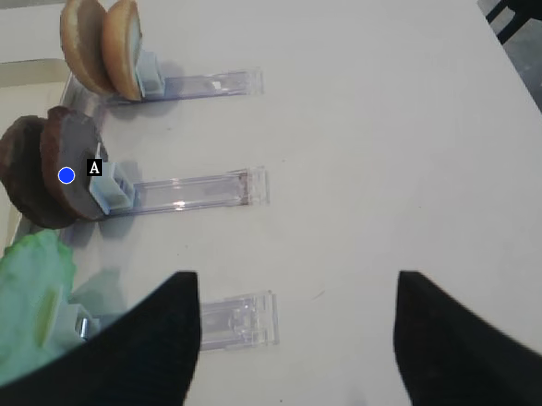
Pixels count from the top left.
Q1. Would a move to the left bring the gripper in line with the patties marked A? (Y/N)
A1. Y

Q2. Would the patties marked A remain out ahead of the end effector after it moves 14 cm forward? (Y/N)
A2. Y

